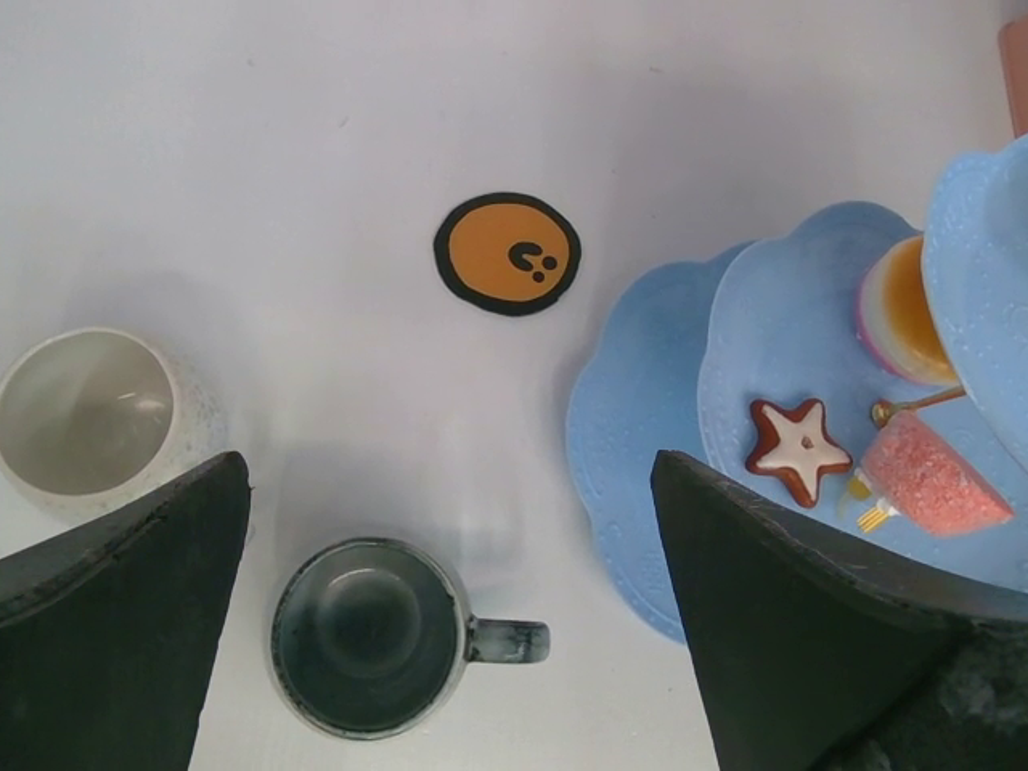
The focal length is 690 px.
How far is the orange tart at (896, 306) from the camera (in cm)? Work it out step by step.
True span ≈ 5.9 cm
Opposite edges: (883, 254), (915, 382)
Apparent span = √((915 − 883)² + (382 − 254)²) = 132 px
Depth = focal length × true span / apparent span = 690 × 5.9 / 132 = 30.8 cm
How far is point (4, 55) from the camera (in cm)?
41.6
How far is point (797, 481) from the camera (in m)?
0.294
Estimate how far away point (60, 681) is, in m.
0.077
